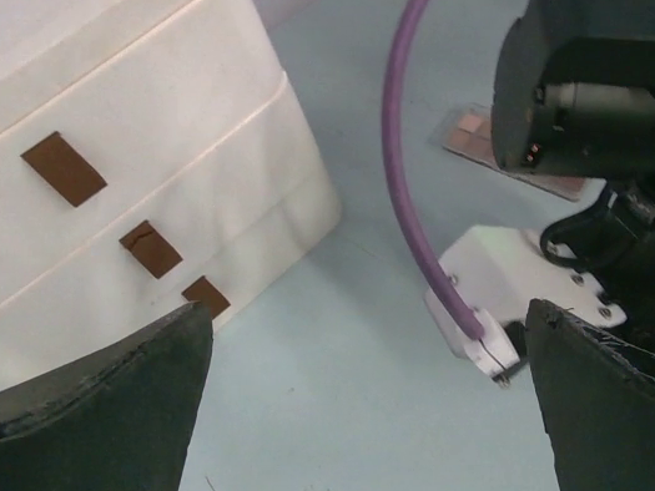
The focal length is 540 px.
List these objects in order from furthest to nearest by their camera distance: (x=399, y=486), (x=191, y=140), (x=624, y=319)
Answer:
1. (x=399, y=486)
2. (x=191, y=140)
3. (x=624, y=319)

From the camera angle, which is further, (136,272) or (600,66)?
(136,272)

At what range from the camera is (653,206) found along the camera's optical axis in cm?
20.4

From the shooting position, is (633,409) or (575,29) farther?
(575,29)

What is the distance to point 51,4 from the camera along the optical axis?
0.28 meters

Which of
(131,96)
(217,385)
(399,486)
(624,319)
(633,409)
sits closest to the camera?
(633,409)

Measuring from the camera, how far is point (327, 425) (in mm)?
375

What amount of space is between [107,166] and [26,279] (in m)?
0.08

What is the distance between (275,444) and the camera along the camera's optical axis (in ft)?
1.24

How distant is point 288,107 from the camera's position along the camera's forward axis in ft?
1.15

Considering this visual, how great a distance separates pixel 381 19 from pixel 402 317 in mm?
357

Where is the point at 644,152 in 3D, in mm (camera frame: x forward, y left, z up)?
(178, -111, 33)

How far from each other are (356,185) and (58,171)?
258 mm

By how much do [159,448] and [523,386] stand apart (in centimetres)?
29.2

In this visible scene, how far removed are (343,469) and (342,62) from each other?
40.3cm

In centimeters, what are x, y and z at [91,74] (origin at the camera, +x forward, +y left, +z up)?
(26.3, 11.1, 8.1)

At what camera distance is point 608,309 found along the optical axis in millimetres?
223

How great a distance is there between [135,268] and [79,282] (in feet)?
0.11

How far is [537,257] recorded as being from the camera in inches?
9.25

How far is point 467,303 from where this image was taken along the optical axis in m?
0.23

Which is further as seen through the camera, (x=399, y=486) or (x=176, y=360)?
(x=399, y=486)

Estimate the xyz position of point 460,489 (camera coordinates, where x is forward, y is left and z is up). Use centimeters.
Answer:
(32.9, -8.4, -15.3)

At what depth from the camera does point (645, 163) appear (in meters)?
0.18
